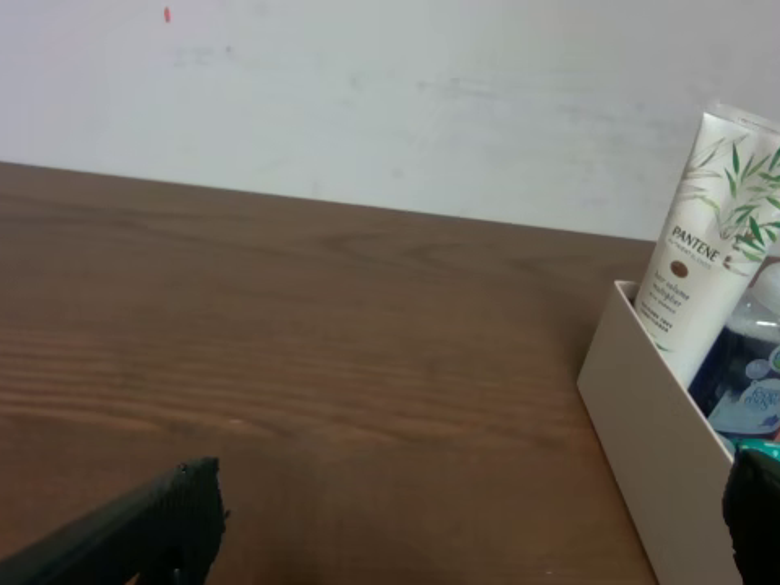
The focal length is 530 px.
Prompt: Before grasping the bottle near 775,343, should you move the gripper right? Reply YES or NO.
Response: YES

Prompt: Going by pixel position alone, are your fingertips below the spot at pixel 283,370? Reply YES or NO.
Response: YES

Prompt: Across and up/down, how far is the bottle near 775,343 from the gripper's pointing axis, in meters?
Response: 0.19 meters to the right, 0.09 meters down

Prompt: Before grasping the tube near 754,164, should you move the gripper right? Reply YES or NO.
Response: YES

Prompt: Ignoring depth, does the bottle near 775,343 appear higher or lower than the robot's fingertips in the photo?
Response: higher

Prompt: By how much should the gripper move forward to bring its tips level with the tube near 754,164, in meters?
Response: roughly 0.19 meters

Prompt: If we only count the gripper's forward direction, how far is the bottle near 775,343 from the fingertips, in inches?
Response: roughly 8 inches

